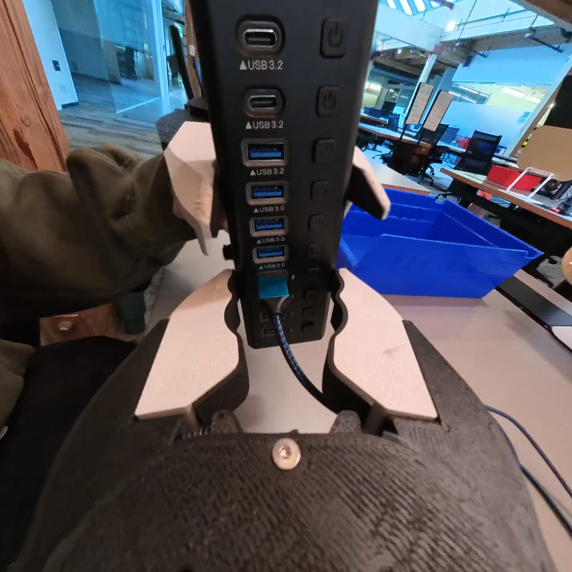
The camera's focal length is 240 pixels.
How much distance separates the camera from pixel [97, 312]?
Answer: 83.6 centimetres
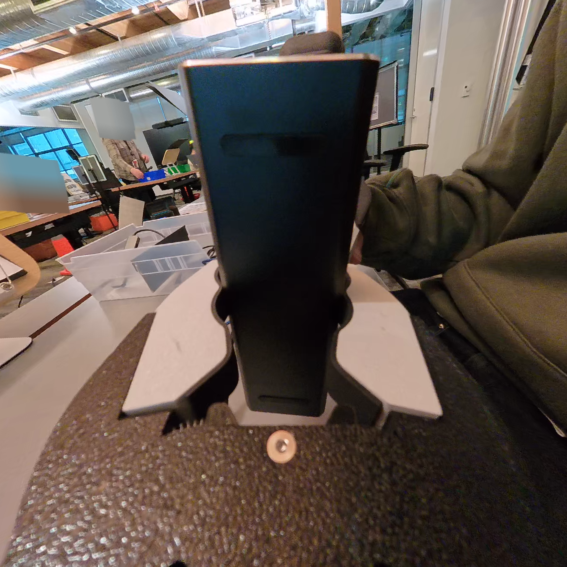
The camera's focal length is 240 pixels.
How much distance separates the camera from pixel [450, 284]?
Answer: 27.1 centimetres
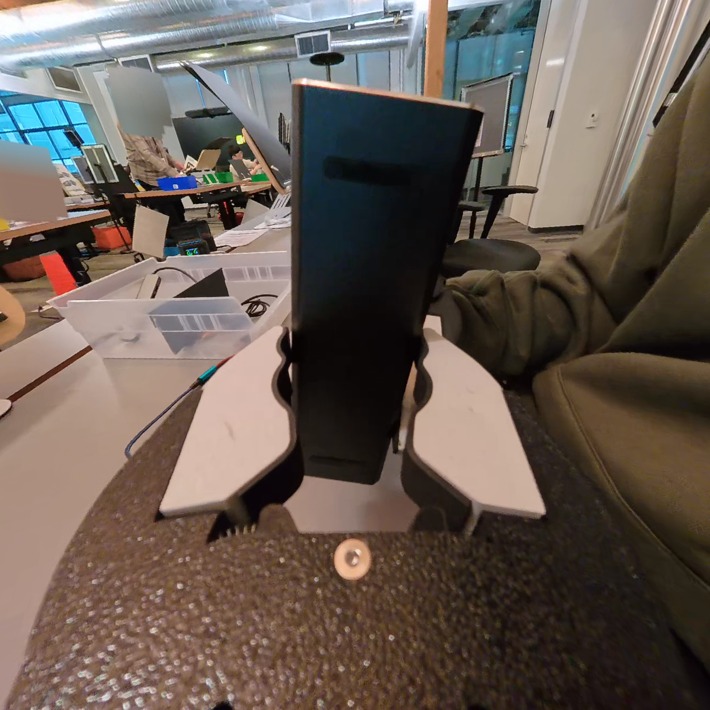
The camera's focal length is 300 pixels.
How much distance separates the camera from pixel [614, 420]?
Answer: 22.2 centimetres
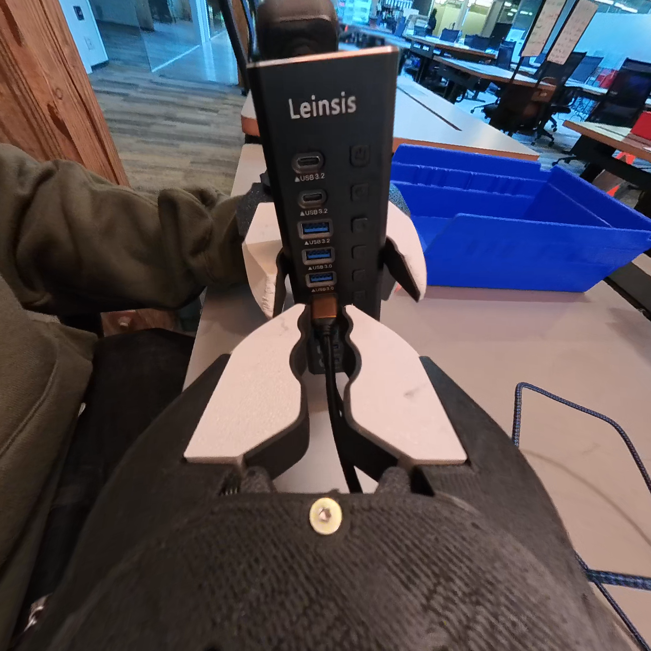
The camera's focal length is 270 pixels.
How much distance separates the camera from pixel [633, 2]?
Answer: 418.9 centimetres
